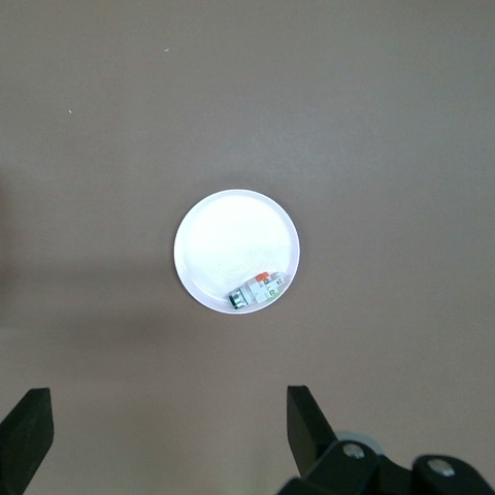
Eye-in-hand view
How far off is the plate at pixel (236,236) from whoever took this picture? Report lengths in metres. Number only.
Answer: 0.597
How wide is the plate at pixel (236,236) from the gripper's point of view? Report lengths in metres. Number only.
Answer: 0.184
